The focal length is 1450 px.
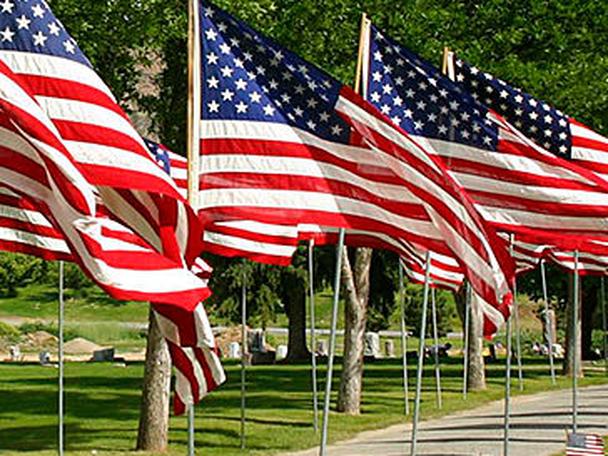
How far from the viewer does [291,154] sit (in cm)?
1215

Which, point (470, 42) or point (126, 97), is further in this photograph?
point (470, 42)

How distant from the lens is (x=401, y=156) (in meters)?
12.2

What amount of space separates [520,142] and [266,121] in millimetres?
3663

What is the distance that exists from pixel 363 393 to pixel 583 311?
1730 cm

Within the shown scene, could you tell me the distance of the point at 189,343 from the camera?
989 centimetres

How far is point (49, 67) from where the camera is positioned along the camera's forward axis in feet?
33.9

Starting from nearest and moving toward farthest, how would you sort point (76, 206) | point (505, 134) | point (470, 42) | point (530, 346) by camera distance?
point (76, 206) < point (505, 134) < point (470, 42) < point (530, 346)

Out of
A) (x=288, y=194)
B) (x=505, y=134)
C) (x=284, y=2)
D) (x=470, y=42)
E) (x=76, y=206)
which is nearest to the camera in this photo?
(x=76, y=206)

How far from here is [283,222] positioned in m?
12.3

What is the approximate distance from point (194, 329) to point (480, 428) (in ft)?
52.6

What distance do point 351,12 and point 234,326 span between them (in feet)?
161

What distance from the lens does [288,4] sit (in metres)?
24.6

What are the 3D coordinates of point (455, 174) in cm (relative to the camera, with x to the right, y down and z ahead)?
(153, -54, 1465)

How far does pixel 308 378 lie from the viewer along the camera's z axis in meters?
42.6

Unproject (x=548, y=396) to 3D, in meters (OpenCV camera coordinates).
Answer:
(5.74, 3.96, 33.98)

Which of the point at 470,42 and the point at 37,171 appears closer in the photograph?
the point at 37,171

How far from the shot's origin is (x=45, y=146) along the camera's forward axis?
8488 millimetres

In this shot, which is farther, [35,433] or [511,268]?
[35,433]

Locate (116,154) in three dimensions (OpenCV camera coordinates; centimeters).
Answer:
(-125, -49, 975)

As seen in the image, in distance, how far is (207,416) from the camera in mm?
28282

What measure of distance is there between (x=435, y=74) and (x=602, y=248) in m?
3.91

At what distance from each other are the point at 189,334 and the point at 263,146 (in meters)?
2.66
